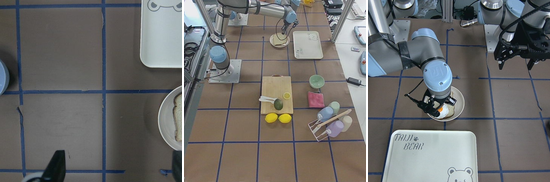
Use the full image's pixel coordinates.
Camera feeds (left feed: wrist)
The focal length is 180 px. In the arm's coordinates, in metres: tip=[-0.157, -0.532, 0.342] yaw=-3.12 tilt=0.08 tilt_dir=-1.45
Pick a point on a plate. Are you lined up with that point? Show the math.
Plate: pixel (166, 125)
Going straight down, the gripper lands at: (110, 107)
Offset right in the image ≈ 0.160 m
Offset up in the image ≈ -0.053 m
Image right, in the arm's axes = (cos(yaw), sin(yaw)) = (cos(-3.12), sin(-3.12)) = (-1.000, -0.022)
Image up, in the arm's axes = (-sin(yaw), cos(yaw)) = (0.022, -1.000)
Move = offset right * image right + offset up * image up = 0.160 * (-1.000, -0.022) + (-0.053) * (0.022, -1.000) = (-0.161, 0.049) m
Goal = tip + move = (-0.157, -0.532) + (-0.161, 0.049) = (-0.318, -0.483) m
Length of the move = sqrt((-0.161)^2 + 0.049^2) = 0.168 m
Lined up (within 0.02 m)? 0.168 >= 0.02, so no
